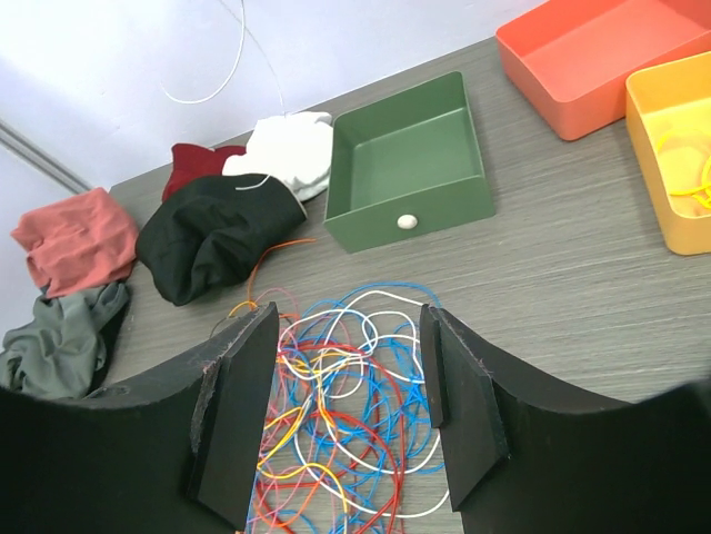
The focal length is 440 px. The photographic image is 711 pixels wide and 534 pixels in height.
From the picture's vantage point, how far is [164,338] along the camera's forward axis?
2.016ft

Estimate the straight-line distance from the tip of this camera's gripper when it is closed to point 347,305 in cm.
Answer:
35.3

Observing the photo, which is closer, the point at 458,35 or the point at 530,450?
the point at 530,450

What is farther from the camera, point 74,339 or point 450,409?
point 74,339

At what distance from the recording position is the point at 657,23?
512 millimetres

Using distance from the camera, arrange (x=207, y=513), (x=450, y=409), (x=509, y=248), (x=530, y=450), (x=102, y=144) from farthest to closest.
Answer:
(x=102, y=144), (x=509, y=248), (x=450, y=409), (x=207, y=513), (x=530, y=450)

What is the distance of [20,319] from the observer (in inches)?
31.91

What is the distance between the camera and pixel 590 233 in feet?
1.374

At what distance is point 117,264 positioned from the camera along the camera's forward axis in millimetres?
722

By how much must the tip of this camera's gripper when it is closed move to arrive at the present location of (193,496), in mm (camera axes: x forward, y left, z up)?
(-73, 26, -23)

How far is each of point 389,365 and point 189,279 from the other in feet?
0.954

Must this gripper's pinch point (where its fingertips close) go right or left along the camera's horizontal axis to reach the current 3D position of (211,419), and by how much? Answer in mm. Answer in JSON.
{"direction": "left", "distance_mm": 26}

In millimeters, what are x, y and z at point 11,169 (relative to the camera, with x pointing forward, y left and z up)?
(843, 677, 190)

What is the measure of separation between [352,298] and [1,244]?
2.391ft

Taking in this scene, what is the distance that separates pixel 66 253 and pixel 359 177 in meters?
0.496

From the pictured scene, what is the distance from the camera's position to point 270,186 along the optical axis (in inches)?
22.76

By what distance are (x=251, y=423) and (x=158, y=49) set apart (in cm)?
75.0

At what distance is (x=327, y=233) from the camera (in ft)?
1.903

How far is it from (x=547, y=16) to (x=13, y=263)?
3.230 ft

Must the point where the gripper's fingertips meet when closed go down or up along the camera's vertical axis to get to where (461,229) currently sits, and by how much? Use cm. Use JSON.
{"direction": "up", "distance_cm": 5.9}

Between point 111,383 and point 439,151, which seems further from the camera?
point 111,383

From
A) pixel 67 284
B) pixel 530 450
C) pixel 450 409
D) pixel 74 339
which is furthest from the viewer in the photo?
pixel 67 284

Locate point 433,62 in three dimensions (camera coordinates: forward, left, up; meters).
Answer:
(0.672, -0.119, 0.316)

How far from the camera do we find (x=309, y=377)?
0.465 m

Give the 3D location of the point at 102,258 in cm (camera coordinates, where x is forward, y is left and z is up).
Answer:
(71.9, 42.4, 1.3)

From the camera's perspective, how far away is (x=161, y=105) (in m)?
0.779

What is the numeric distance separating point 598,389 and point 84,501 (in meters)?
0.380
